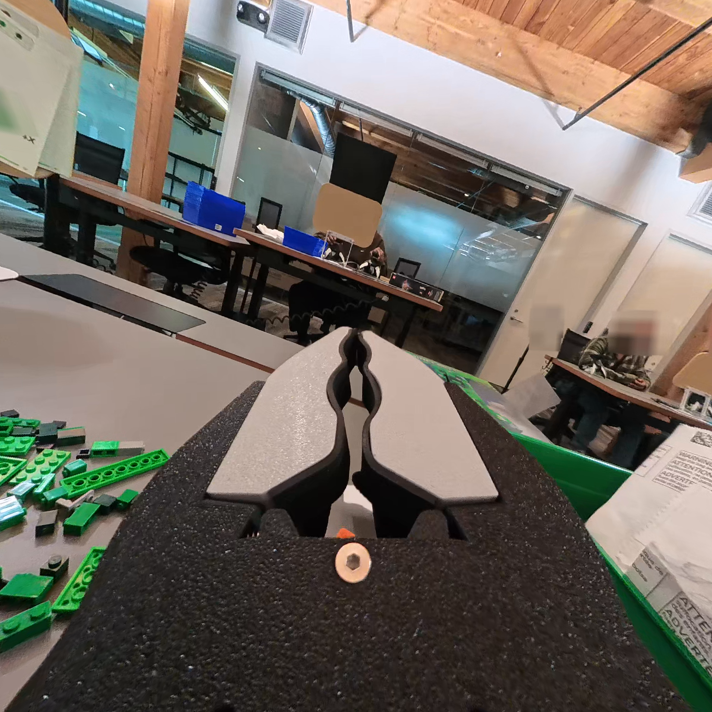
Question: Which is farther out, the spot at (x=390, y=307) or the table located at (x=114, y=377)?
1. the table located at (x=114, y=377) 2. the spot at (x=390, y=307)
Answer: 2

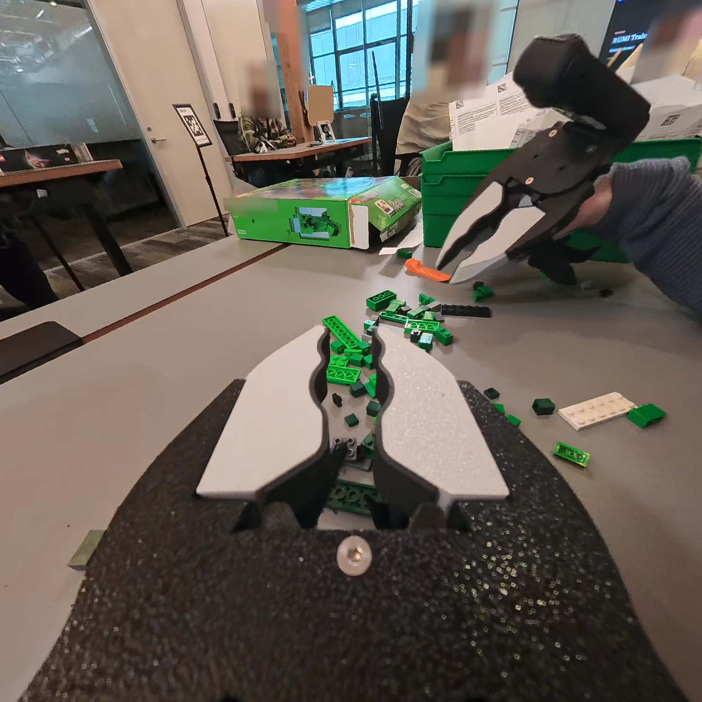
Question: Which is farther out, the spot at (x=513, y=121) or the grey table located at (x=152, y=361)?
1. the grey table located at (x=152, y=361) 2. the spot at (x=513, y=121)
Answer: 2

